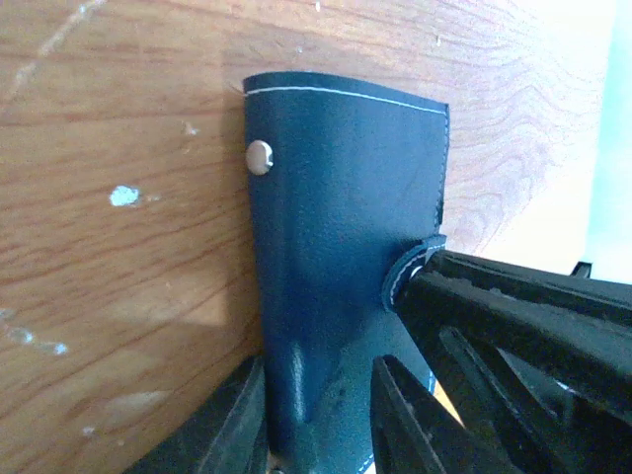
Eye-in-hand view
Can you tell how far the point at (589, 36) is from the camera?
34.1 centimeters.
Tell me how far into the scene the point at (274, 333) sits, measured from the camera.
8.5 centimeters.
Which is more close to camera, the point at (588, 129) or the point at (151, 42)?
The point at (151, 42).
